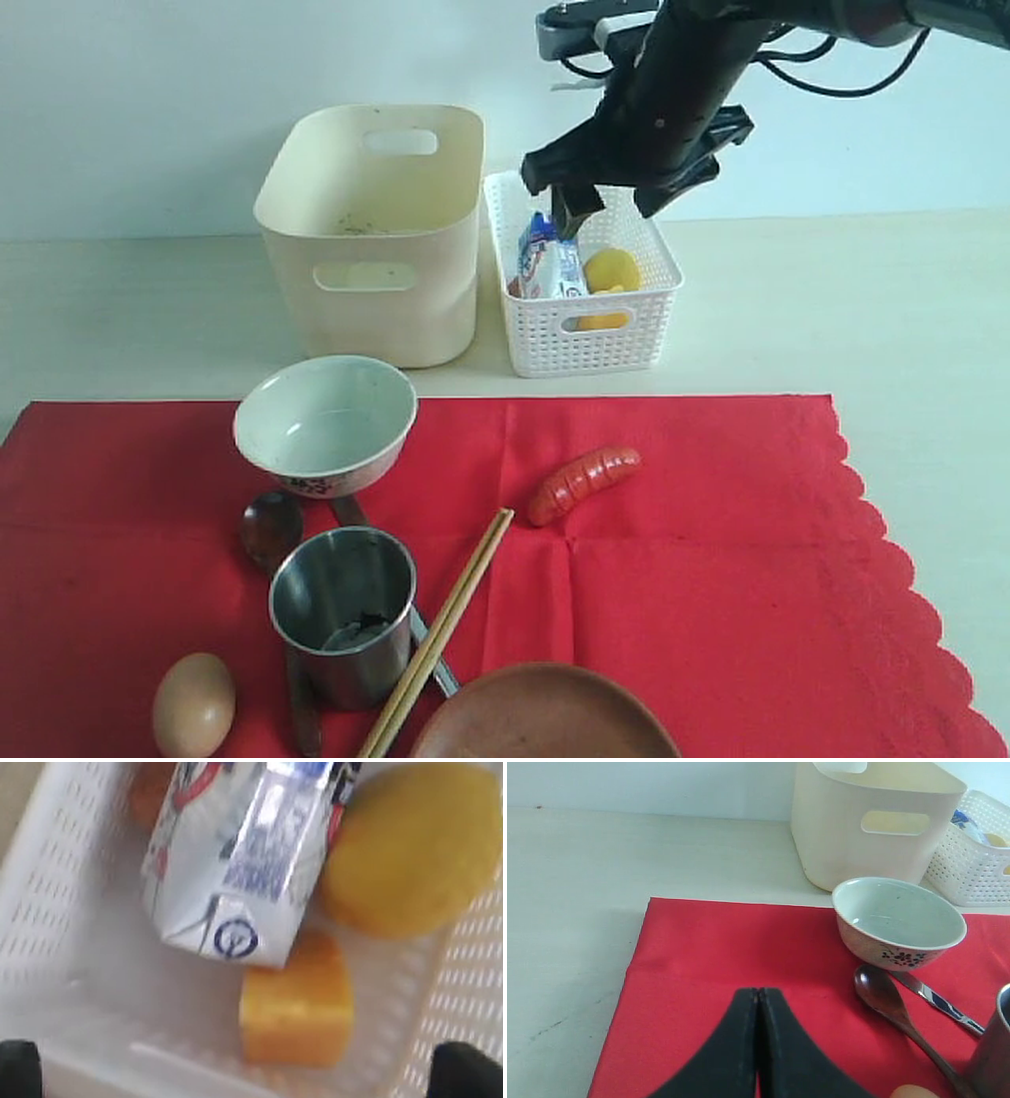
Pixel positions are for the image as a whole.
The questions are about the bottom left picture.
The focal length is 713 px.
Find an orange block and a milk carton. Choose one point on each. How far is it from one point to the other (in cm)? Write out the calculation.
Orange block: at (295, 1001), depth ~ 21.3 cm
Milk carton: at (265, 792), depth ~ 20.7 cm
Offset across the image ~ 6.2 cm
Depth offset = 21.3 - 20.7 = 0.6 cm
Straight-line distance = sqrt(offset across the image**2 + depth offset**2) = sqrt(6.2**2 + 0.6**2) = 6.2 cm
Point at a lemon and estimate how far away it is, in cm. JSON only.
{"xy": [412, 848], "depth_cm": 22.3}
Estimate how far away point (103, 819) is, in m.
0.24
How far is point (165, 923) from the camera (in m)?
0.22
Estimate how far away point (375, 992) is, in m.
0.27
